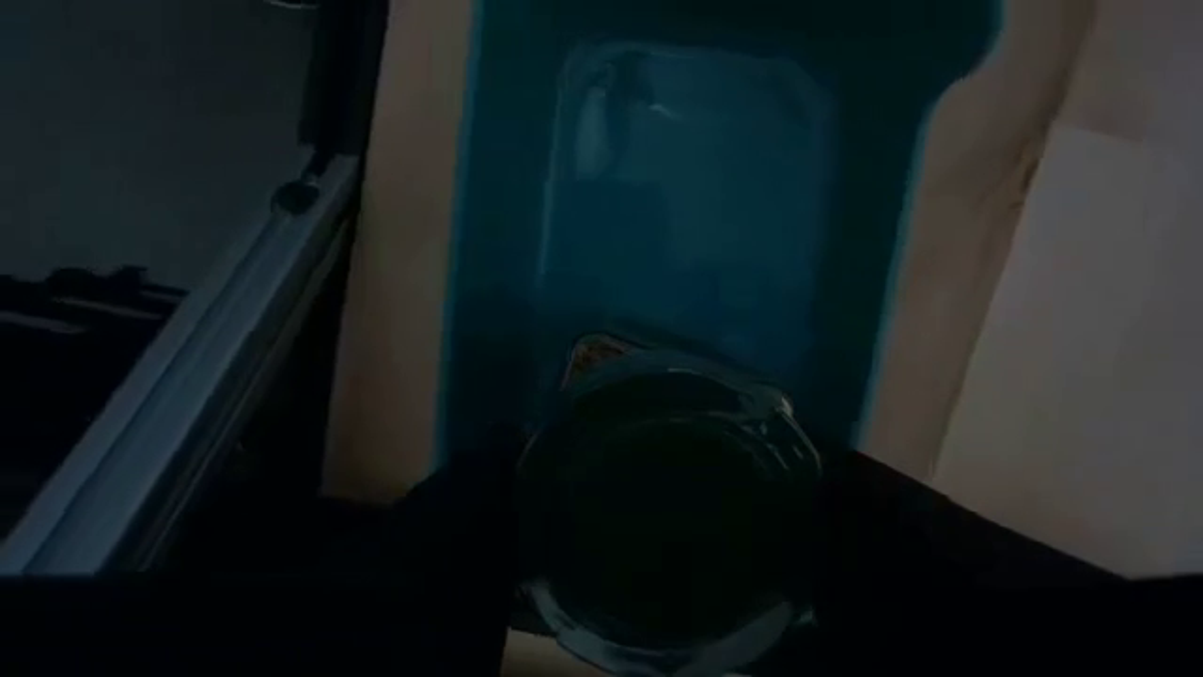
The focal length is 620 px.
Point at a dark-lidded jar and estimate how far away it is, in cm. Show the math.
Pixel: (656, 518)
Edge pixels: (515, 495), (814, 524)
Apparent span = sqrt((814 - 515)**2 + (524 - 495)**2) = 300 px
Actual span ~ 4.2 cm
Distance = focal length * actual span / apparent span = 620 * 4.2 / 300 = 8.7 cm
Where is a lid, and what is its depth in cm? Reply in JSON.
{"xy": [562, 442], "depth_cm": 8.2}
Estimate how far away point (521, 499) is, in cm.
8.6
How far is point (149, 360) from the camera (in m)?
0.14
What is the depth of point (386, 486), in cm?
20.1
